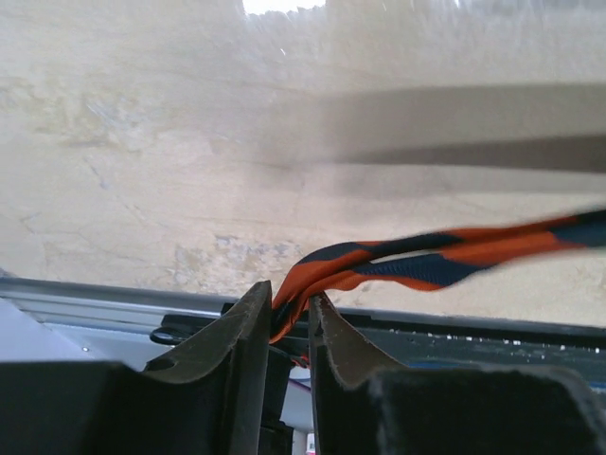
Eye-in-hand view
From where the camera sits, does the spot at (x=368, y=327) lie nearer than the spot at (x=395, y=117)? no
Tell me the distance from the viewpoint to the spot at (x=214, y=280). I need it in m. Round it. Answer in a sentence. It's roughly 0.30 m from the lens.
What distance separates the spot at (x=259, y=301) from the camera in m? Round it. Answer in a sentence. I'd estimate 0.12 m.
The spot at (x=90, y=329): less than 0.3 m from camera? no
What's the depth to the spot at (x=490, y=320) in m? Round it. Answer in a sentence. The spot at (x=490, y=320) sits about 0.27 m away.
